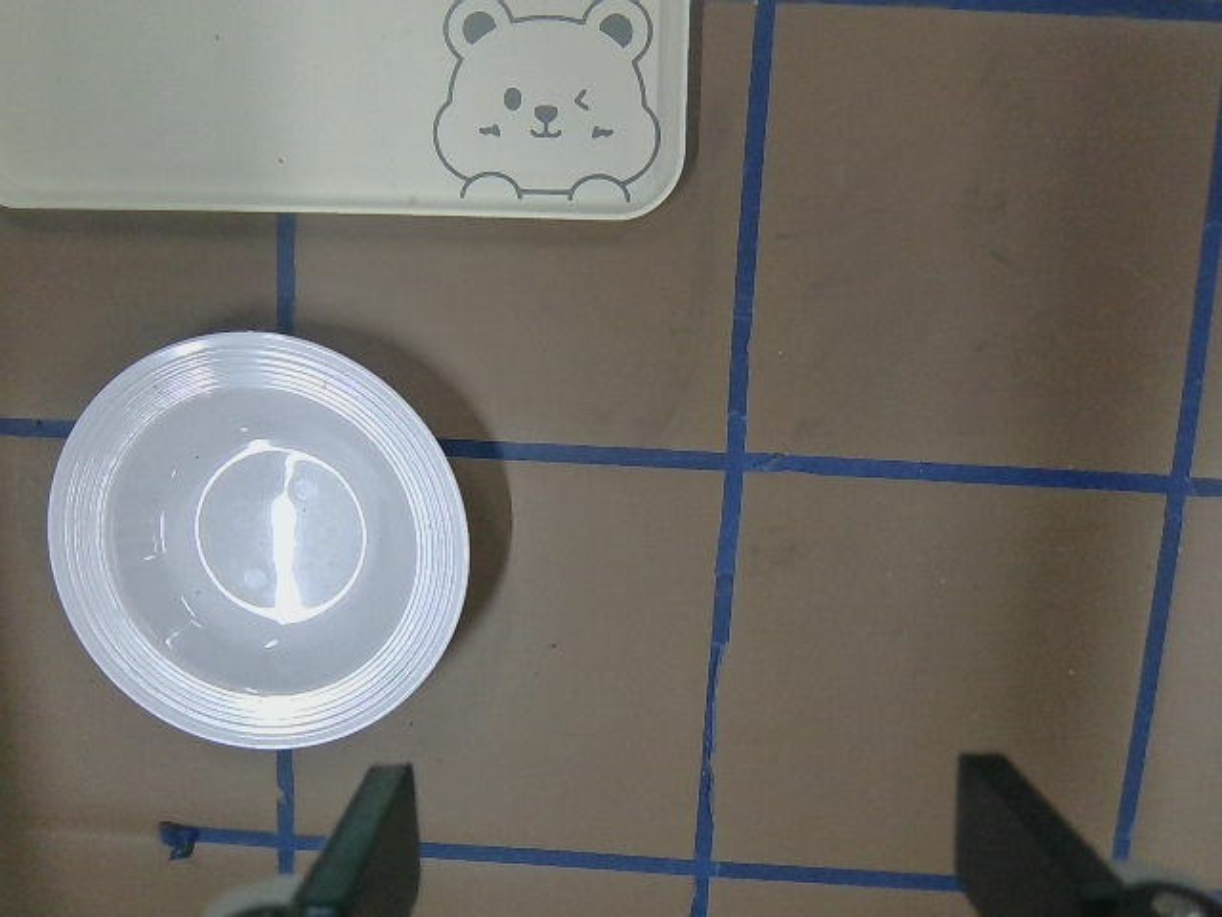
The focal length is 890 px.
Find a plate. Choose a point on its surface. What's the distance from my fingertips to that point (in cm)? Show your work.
Where the fingertips would meet: pixel (680, 778), depth ≈ 16.0 cm
Plate: pixel (256, 524), depth ≈ 48.8 cm
Ahead = object depth − fingertip depth = 48.8 − 16.0 = 32.8 cm
Right of the fingertips ≈ -20.8 cm
Down from the fingertips ≈ -2.1 cm
Total distance = √(ahead² + right² + down²) = √(32.8² + (-20.8)² + (-2.1)²) = 38.9 cm
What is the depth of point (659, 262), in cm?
46.5
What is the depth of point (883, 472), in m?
0.479
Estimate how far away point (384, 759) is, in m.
0.514
